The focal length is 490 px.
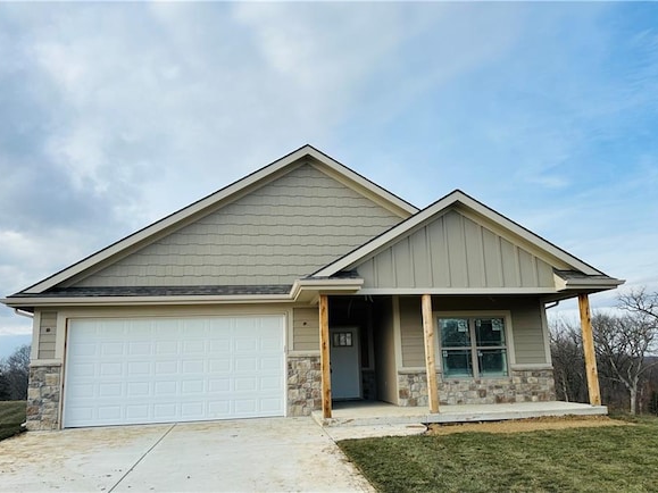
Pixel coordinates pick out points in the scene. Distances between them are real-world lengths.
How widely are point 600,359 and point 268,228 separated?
22368 mm

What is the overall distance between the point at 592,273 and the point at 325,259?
573cm

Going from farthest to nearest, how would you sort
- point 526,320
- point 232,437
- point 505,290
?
point 526,320 > point 505,290 > point 232,437

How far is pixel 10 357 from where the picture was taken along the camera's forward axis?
36382 mm

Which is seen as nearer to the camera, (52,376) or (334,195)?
(52,376)

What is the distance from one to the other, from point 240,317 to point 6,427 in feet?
17.6

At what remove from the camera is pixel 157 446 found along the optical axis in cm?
762

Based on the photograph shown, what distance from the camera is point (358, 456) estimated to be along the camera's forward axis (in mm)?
6401

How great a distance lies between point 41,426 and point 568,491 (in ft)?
31.1

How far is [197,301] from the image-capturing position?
1039cm

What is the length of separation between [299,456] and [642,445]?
15.9ft

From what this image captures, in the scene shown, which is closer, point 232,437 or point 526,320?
point 232,437

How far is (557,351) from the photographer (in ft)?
87.9

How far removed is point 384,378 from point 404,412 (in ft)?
7.96

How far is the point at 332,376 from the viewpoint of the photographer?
12.6m

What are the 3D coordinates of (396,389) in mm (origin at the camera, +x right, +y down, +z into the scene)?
(1461, 3102, 10703)

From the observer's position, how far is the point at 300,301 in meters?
10.7

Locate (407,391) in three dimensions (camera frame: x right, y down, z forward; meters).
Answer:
(1.69, 3.11, 10.56)

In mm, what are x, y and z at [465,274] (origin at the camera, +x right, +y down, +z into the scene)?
(2661, 540, 9565)

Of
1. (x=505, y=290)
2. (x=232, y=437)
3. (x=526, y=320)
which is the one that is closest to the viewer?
(x=232, y=437)

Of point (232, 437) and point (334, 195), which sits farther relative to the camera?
point (334, 195)

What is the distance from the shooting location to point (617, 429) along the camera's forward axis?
8113 mm

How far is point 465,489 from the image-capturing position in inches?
197
